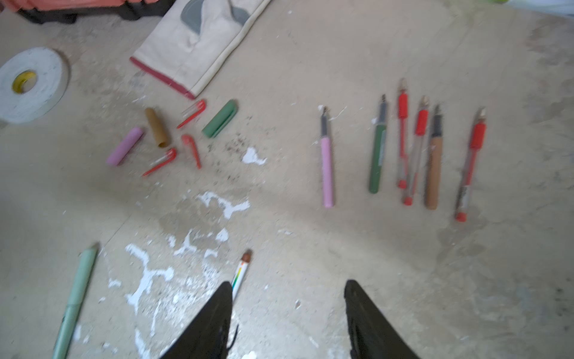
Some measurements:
1. Any idea how far the surface at 467,64 is from the surface at 267,250? Tell me briefly.
It comes to 345 mm.
2. What depth would a depth sensor at the camera report for the surface at 513,42? Tell me briefly.
Depth: 272 mm.
3. How much farther from the camera is the surface at 467,64 than the surface at 267,250? Tell me briefly.
Close to 36 mm.
4. Estimate depth: the surface at 218,58. Tell me briefly.
290 mm or so.
5. How far is the surface at 158,202 to the surface at 218,58? Tell me briefly.
About 204 mm, straight-line.
6. Range to the surface at 337,67? Tell me briefly.
284 mm, roughly.
7. depth from camera for the surface at 158,202
Tell me briefly.
It's about 258 mm away.
